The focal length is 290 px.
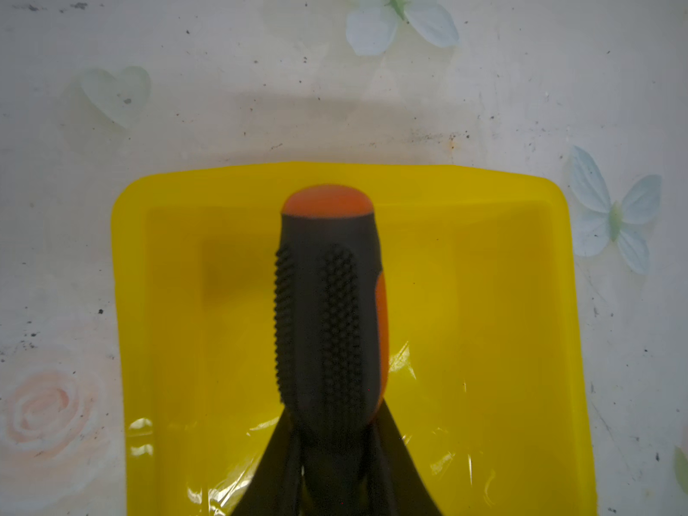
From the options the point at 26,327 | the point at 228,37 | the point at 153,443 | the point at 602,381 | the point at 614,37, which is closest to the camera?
the point at 153,443

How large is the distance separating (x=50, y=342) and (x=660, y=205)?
0.462 metres

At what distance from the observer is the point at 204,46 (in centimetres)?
17.1

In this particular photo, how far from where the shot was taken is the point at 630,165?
262 millimetres

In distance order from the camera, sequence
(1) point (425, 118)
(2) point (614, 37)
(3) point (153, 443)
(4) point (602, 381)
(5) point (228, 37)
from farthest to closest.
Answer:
(2) point (614, 37) → (4) point (602, 381) → (1) point (425, 118) → (5) point (228, 37) → (3) point (153, 443)

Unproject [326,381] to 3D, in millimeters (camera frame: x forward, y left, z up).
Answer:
(70, 4, -28)

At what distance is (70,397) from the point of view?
0.478 feet

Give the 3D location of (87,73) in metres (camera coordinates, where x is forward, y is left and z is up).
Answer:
(0.154, 0.143, 0.096)

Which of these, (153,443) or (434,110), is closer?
(153,443)

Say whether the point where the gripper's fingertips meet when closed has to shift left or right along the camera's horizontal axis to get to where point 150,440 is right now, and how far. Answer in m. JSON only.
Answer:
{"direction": "left", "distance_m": 0.062}

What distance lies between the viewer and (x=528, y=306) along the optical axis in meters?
0.153

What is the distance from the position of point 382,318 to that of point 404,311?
11.9 cm

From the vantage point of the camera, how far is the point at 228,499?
0.525ft

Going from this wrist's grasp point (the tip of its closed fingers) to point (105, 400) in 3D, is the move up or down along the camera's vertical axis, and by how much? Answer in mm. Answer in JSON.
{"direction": "down", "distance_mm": 22}

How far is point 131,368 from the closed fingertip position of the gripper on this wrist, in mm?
69

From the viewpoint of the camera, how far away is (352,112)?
0.195 metres

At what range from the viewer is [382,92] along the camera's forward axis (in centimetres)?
20.2

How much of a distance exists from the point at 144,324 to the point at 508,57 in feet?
0.976

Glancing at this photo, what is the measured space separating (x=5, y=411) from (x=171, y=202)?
0.476 feet

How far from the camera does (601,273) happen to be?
245mm

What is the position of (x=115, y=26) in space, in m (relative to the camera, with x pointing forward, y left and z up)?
(0.159, 0.132, 0.124)

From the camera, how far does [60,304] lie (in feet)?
0.480

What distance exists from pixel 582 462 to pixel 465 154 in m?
0.180

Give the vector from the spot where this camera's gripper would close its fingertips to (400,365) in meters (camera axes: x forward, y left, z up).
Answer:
(0.095, -0.039, -0.017)

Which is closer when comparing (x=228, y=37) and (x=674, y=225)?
(x=228, y=37)

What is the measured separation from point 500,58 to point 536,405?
0.236m
